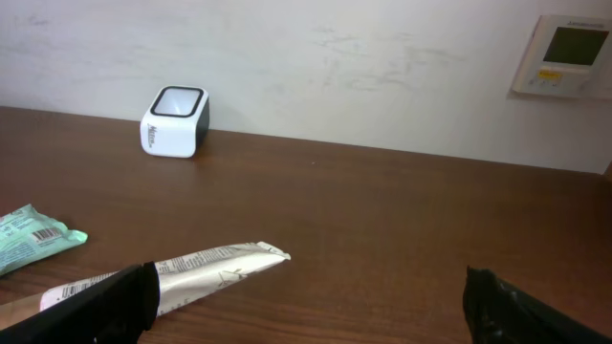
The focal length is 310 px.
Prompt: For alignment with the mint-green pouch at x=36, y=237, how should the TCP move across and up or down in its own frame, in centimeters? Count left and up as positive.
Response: (26.2, -11.3)

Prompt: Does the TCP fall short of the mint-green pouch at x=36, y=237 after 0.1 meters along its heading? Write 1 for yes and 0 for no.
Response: 1

